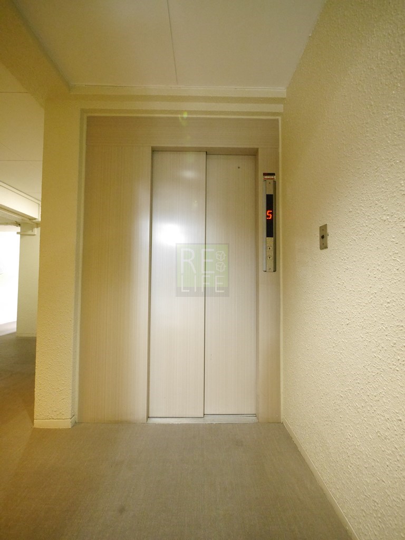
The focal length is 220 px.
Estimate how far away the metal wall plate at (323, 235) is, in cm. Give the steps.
Endpoints: (323, 224), (323, 250)
Real size ≈ 12.8 cm
Size in pixels = 250 - 224 = 26 px
Distance = focal length * real size / size in pixels = 220 * 12.8 / 26 = 108.3 cm
